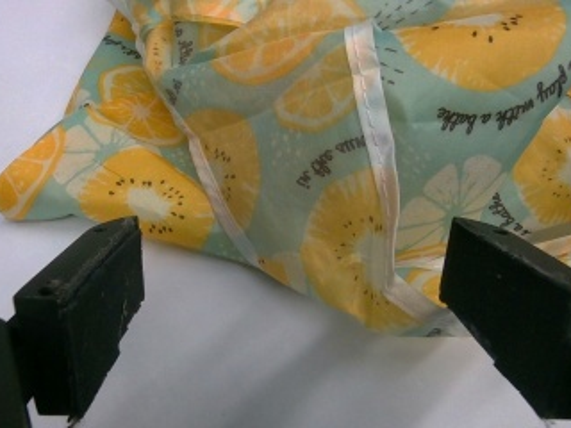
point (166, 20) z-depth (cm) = 15.0
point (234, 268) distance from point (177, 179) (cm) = 4.0
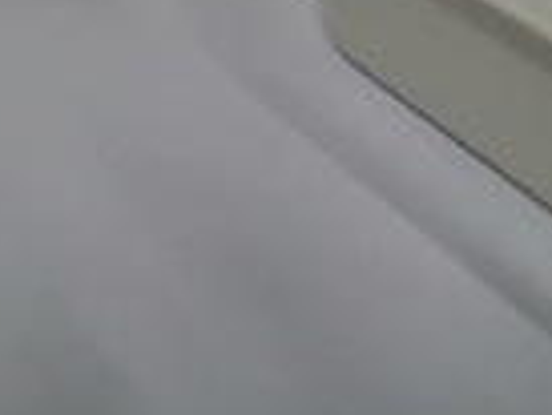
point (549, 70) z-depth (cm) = 14.2
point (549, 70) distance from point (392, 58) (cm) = 3.6
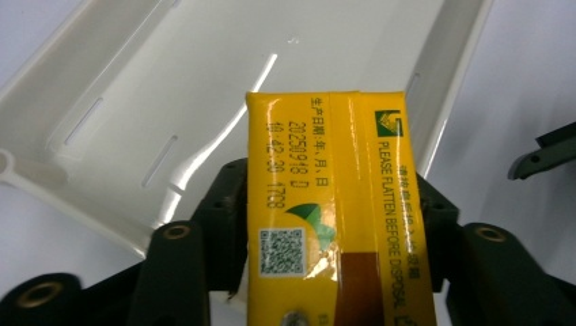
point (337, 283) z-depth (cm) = 6.8
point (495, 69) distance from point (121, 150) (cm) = 26.2
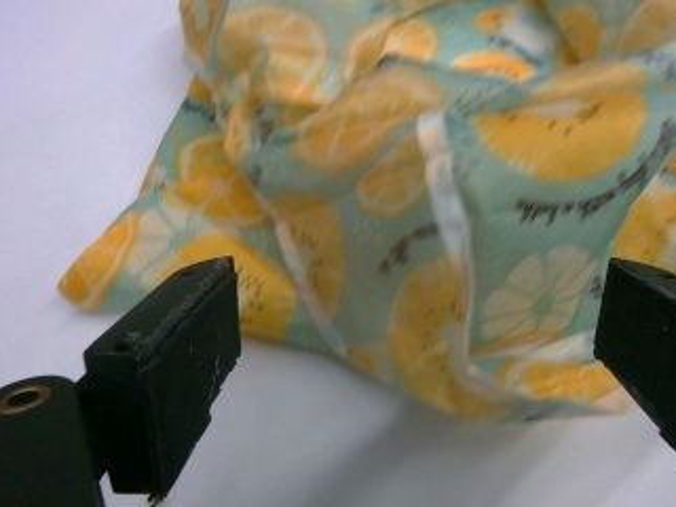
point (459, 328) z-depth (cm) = 11.4
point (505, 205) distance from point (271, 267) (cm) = 8.3
